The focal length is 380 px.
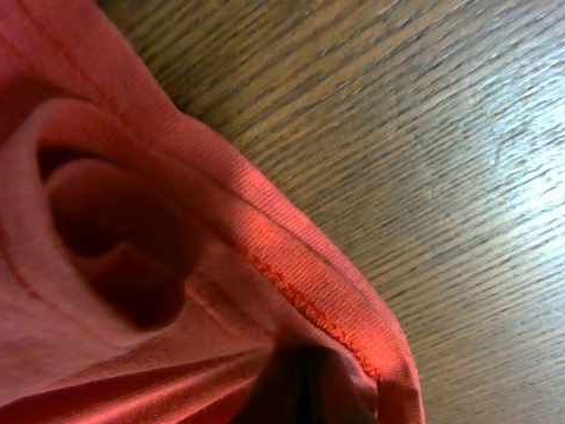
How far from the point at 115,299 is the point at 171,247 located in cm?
1.6

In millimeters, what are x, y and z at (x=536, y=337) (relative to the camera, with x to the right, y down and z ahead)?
(65, 32, 94)

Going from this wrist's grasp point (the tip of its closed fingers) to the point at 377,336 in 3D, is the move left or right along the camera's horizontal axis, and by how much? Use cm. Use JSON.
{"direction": "right", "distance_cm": 1.7}

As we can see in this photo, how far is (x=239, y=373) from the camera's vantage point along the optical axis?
0.309 feet

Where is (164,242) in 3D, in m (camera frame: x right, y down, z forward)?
(-0.024, 0.006, 0.079)

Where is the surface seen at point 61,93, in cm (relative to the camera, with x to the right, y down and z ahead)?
(-3.8, -2.0, 6.7)

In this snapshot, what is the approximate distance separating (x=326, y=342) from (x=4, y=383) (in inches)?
3.05

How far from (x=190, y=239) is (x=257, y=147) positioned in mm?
23

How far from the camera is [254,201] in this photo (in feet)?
0.244

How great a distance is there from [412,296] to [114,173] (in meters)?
0.069

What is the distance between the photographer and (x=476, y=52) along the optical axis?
0.205ft

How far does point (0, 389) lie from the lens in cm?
9.5

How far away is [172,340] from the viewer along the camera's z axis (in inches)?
3.49

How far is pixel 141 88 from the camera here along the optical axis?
0.066 meters

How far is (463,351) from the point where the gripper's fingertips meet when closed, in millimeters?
43

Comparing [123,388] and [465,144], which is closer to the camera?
[465,144]

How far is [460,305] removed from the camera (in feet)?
0.294

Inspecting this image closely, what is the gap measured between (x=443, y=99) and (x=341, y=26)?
0.073 feet

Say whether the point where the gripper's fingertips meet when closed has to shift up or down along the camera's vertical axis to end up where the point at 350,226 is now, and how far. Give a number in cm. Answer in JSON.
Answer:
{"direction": "up", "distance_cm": 3.1}

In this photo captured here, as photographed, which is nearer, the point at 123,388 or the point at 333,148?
the point at 333,148

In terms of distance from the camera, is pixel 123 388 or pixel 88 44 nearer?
pixel 88 44

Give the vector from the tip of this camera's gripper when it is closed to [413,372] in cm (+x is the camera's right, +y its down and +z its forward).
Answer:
(2.9, 0.6, 0.1)

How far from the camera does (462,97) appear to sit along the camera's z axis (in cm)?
6.6

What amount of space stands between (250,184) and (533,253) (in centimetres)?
6.4

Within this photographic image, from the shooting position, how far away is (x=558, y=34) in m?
0.060
